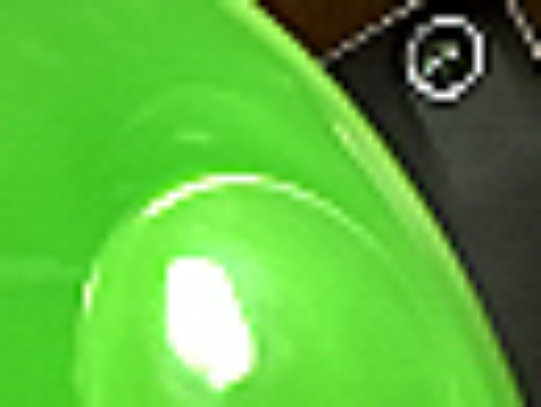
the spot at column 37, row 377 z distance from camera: 7.7 in
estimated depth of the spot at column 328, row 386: 6.4 in
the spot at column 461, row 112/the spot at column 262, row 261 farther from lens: the spot at column 461, row 112
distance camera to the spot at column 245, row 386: 6.9 in
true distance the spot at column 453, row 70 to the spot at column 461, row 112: 1.1 in
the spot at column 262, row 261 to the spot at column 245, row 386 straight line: 1.2 in
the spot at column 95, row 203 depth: 7.4 in
